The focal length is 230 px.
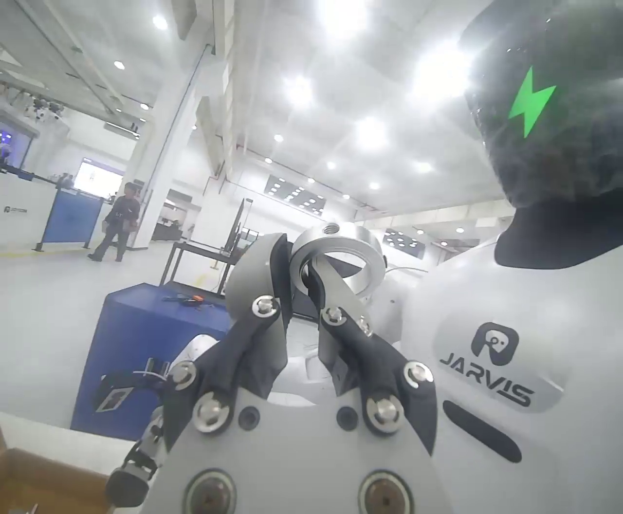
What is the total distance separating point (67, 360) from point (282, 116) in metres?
5.49

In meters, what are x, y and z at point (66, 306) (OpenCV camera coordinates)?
(-2.596, 0.540, 2.423)

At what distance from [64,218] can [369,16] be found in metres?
6.08

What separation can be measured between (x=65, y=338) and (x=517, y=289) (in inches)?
115.11

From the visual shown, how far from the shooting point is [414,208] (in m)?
6.79

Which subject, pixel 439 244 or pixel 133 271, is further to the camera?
pixel 439 244

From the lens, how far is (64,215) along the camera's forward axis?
160.20 inches

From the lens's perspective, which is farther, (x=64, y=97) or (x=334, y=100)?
(x=64, y=97)

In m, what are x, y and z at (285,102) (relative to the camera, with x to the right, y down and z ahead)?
(-0.321, -3.249, 4.804)

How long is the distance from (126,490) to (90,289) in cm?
386.3

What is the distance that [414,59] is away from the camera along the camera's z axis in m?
3.31

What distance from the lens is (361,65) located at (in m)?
3.62

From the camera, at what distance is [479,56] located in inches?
8.77

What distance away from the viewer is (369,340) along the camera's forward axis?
8.3cm

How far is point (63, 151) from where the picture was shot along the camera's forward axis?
549.3 cm

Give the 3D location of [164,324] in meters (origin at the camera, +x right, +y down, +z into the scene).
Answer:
(-0.664, 0.325, 1.109)

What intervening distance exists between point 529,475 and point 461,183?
6503 millimetres

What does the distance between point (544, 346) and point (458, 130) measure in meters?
5.33

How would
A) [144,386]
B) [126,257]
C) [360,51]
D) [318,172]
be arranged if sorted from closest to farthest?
[144,386] → [360,51] → [126,257] → [318,172]

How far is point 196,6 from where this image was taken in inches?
136.97

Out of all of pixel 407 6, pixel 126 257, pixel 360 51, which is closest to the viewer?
pixel 407 6

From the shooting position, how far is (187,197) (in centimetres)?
640.9
